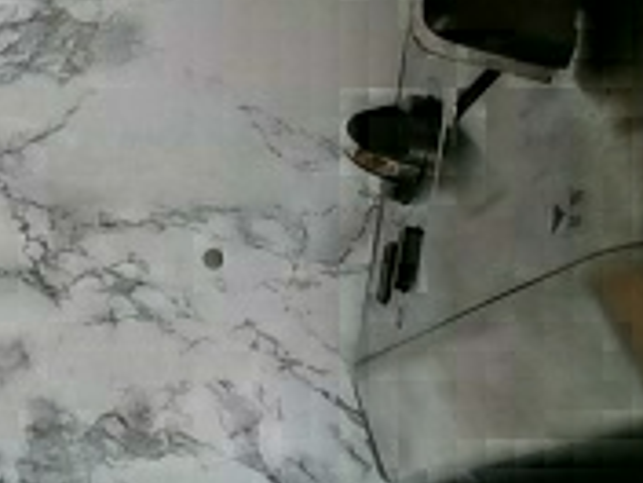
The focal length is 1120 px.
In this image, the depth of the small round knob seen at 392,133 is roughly 282 millimetres.
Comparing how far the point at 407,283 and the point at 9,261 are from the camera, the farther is the point at 9,261.
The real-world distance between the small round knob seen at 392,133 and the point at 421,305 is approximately 49 millimetres.
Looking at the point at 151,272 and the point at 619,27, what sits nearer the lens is the point at 619,27.
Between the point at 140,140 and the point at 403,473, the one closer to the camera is the point at 403,473.
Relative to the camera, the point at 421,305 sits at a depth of 255 millimetres.
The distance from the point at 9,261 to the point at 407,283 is 115 millimetres.
